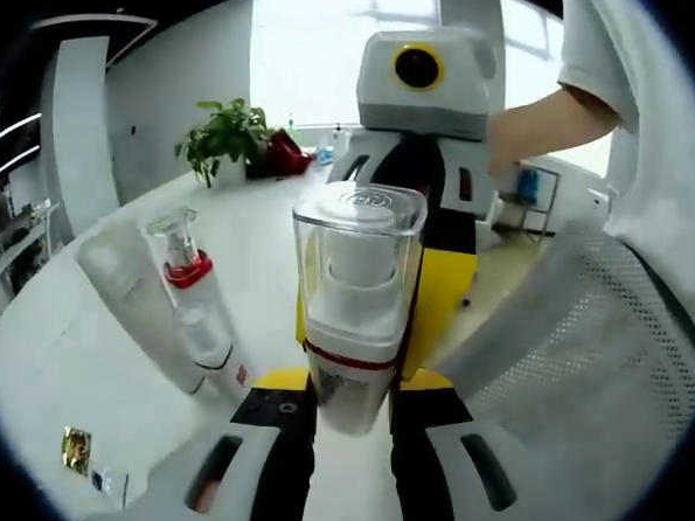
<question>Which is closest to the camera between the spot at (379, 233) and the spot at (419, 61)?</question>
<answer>the spot at (379, 233)</answer>
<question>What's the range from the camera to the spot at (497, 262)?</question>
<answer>70.8 in</answer>
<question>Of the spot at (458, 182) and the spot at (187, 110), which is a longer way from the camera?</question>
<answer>the spot at (187, 110)</answer>
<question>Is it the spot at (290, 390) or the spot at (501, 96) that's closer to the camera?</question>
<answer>the spot at (290, 390)</answer>
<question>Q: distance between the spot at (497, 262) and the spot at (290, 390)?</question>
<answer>83.8 in</answer>
